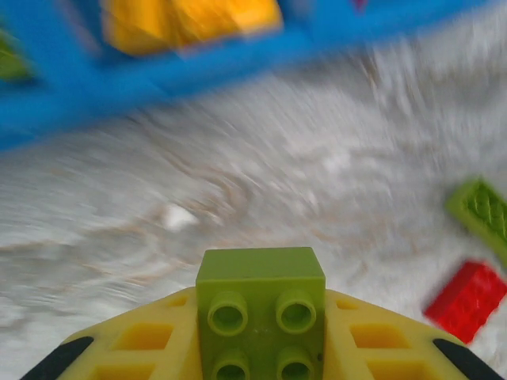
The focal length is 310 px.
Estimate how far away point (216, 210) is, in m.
0.237
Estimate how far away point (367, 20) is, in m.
0.202
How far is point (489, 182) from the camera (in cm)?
27.0
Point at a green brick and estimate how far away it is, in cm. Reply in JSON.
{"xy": [261, 289], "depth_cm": 7.7}
